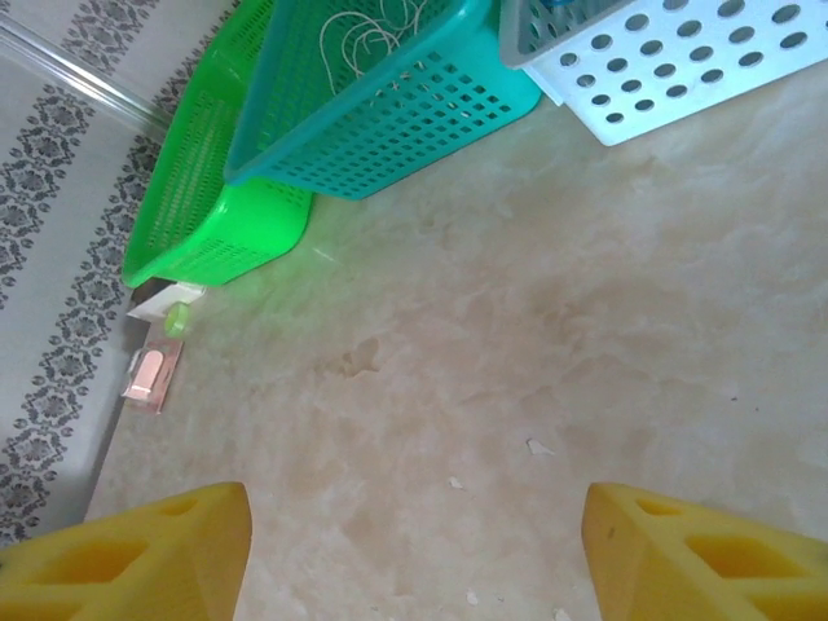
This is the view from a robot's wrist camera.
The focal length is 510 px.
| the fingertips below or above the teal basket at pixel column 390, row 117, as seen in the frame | below |
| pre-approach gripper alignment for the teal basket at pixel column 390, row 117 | left by 1.5 centimetres and up by 4.6 centimetres |
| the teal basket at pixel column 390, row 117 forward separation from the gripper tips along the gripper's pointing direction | 27.6 centimetres |
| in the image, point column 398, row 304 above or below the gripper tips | above |
